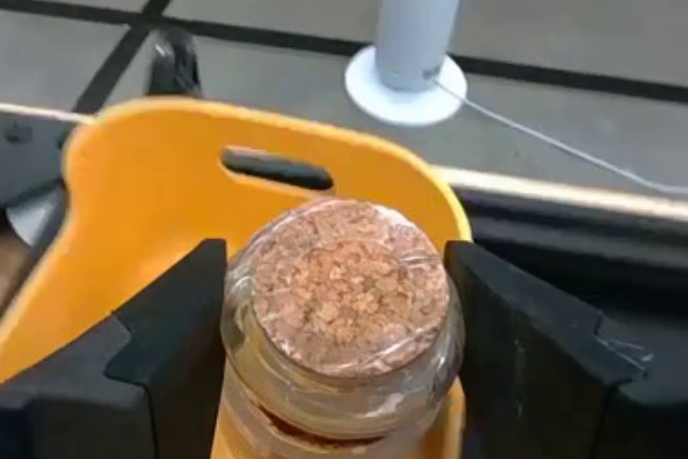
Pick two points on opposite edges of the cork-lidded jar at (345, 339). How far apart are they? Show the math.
Physical size ~ 3.6 cm
Edge pixels: (224, 343), (461, 337)
Size in pixels = sqrt((461 - 224)**2 + (343 - 337)**2) = 237 px
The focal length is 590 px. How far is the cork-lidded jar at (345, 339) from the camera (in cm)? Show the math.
Distance = focal length * physical size / size in pixels = 590 * 3.6 / 237 = 9.0 cm
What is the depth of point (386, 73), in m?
1.406
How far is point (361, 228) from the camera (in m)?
0.093
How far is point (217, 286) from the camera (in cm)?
8.7
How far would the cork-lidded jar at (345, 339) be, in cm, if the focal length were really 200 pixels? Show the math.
Distance = focal length * physical size / size in pixels = 200 * 3.6 / 237 = 3.0 cm
